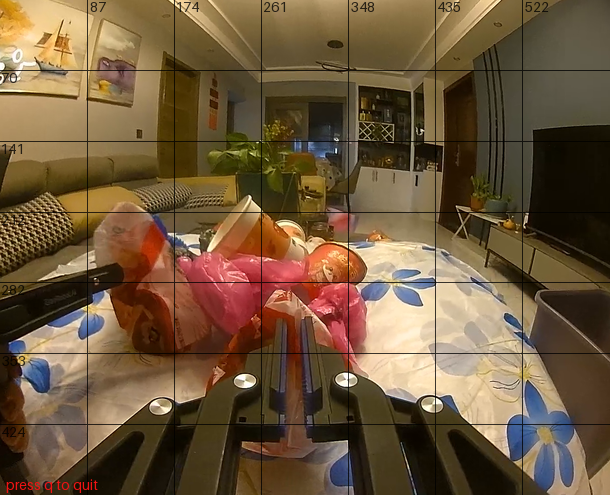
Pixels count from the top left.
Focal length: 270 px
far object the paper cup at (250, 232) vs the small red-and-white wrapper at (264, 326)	The paper cup.
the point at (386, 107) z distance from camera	4.56 m.
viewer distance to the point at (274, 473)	0.12 m.
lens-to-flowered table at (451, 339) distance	0.22 m.
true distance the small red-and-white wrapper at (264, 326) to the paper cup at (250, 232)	0.14 m.
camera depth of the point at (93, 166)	1.49 m.
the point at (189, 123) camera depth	3.21 m.
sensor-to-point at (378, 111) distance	4.62 m.
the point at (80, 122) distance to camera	1.43 m.
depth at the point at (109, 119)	1.74 m.
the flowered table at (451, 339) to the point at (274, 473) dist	0.19 m.
